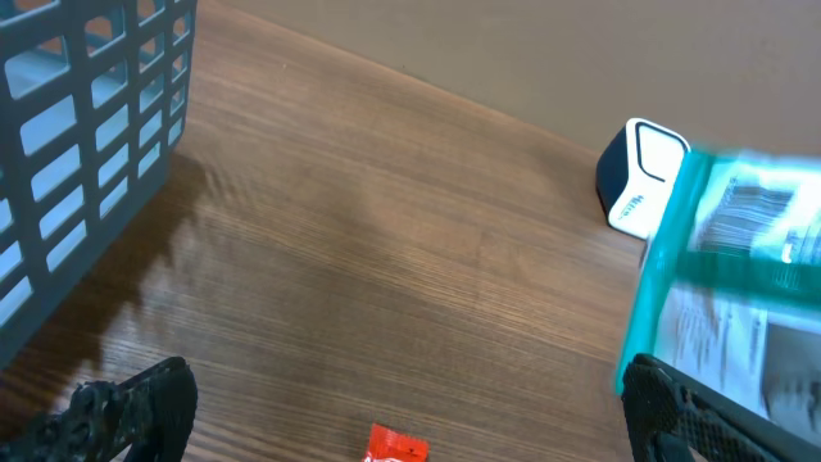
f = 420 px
Determine if the basket at 95,53 is positioned left of the end effector.
A. Yes
B. No
A
Homework: given the wrist camera view, must the robot's hand move up or down to point directly at the basket at 95,53?
A. up
B. down
A
